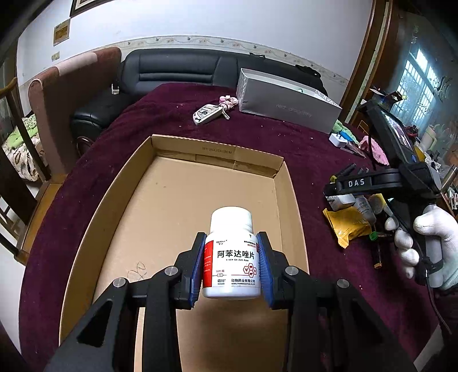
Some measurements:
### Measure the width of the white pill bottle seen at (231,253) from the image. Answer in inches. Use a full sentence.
In reality, the white pill bottle seen at (231,253) is 1.2 in wide.

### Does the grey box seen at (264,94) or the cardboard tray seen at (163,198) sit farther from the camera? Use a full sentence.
Of the grey box seen at (264,94) and the cardboard tray seen at (163,198), the one with the larger depth is the grey box.

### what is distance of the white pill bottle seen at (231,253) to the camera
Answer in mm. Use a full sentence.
The distance from the camera to the white pill bottle seen at (231,253) is 90 mm.

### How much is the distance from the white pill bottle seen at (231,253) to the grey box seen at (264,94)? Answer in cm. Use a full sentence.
Going straight from the white pill bottle seen at (231,253) to the grey box seen at (264,94) covers 40.0 cm.

